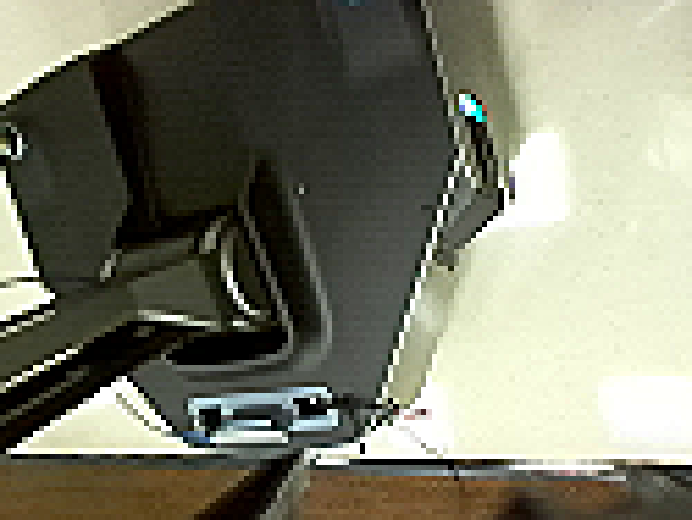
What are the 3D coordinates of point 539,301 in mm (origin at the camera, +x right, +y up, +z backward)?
(310, -67, -777)

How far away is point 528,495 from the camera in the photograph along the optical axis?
892 millimetres

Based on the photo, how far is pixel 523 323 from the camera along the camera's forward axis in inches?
31.39

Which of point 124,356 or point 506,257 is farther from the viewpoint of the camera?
point 506,257

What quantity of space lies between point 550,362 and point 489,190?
418 mm

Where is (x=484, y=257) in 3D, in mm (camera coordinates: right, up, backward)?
(223, 4, -792)

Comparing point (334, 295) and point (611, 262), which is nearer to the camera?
point (334, 295)

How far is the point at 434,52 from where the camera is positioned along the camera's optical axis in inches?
17.72

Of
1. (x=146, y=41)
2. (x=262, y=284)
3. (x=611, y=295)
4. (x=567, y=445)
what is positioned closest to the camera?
(x=262, y=284)

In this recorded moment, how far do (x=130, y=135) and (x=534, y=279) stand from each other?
611 mm

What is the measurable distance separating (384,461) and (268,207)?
687 mm

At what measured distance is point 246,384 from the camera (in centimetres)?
62.3

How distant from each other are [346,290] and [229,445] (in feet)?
0.895

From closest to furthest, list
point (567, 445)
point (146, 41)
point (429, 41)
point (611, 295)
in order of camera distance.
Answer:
point (429, 41), point (146, 41), point (611, 295), point (567, 445)

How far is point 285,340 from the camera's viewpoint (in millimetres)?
565

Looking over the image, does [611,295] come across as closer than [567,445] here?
Yes

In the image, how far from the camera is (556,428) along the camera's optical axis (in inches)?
32.66

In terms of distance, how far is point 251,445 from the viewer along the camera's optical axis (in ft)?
2.060

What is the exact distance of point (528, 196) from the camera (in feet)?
2.417

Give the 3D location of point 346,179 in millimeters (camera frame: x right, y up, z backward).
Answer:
(1, 81, -507)

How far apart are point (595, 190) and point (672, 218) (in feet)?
0.366

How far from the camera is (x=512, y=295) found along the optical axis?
791 mm

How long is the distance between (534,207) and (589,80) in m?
0.191
